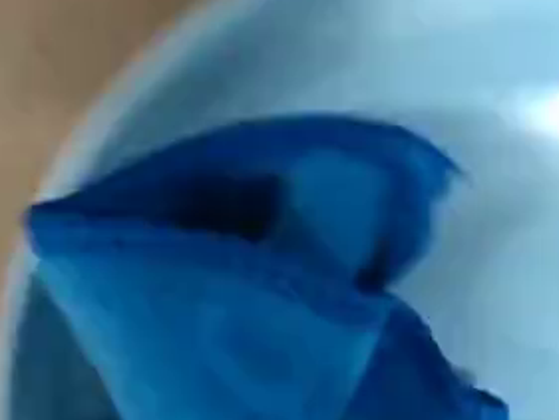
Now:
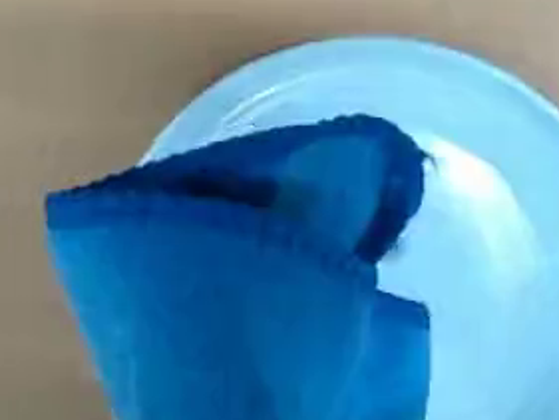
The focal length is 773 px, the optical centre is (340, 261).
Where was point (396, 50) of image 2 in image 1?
out of view
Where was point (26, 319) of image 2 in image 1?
out of view
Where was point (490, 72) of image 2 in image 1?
out of view
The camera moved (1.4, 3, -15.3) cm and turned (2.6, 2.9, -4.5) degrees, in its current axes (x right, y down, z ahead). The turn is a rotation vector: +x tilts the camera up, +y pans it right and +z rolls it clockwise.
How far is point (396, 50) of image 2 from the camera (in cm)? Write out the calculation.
Match in image 1: out of view, so can't triangulate
Depth ≈ 26.3 cm
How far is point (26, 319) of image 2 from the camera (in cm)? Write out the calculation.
Match in image 1: out of view, so can't triangulate
Depth ≈ 32.1 cm
